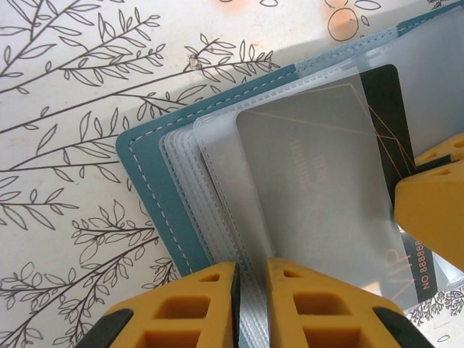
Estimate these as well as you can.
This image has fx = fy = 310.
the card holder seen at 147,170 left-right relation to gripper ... Left
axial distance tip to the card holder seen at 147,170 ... 0.7 centimeters
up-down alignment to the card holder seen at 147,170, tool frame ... Up: 3.3 centimeters
